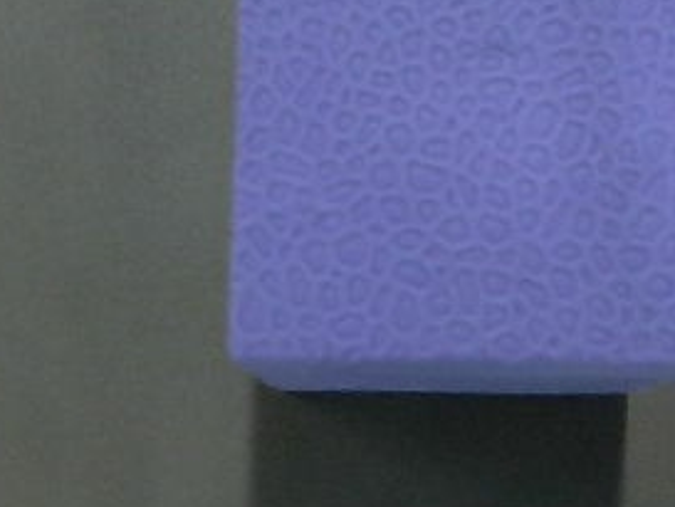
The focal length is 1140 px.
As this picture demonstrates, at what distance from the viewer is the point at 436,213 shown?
0.142 metres

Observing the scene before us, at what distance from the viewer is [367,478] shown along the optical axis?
0.196 meters

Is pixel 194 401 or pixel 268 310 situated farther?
pixel 194 401

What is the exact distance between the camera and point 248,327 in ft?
0.463

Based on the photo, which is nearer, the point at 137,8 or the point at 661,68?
the point at 661,68

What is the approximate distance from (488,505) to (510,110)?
0.079 meters

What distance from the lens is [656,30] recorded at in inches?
5.70

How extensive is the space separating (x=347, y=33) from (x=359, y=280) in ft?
0.106

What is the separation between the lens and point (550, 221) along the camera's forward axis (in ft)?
0.462

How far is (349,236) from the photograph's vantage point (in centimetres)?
14.2

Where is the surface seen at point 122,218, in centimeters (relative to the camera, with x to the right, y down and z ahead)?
(-3.8, -0.6, 20.5)

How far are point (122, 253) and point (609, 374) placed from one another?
9.1 centimetres

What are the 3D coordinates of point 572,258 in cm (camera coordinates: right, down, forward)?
(2.9, 0.1, 14.0)

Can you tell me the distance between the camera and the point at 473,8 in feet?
0.480

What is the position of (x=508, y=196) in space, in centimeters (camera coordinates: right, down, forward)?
(2.1, -0.7, 14.2)

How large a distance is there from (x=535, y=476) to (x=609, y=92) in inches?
3.05

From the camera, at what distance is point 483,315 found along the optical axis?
5.48 inches

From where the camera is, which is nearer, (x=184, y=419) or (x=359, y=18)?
(x=359, y=18)

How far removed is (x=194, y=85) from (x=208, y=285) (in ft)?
0.122

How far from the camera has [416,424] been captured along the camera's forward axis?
19.7cm

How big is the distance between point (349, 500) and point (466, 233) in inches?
2.82
